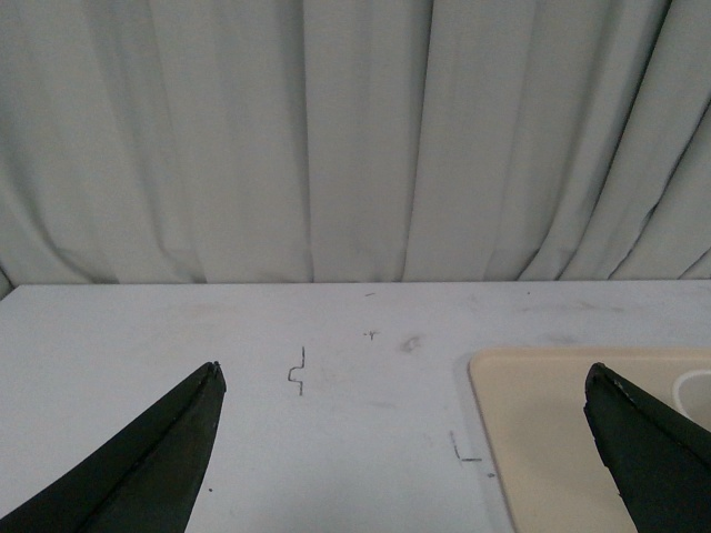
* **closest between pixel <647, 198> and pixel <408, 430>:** Pixel <408, 430>
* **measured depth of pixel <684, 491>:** 0.073m
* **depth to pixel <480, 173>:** 0.505m
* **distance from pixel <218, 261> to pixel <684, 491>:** 0.564m
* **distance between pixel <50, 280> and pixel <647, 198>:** 0.784m
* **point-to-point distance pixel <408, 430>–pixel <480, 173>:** 0.292m
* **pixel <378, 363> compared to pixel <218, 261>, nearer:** Pixel <378, 363>
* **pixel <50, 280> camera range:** 0.608m
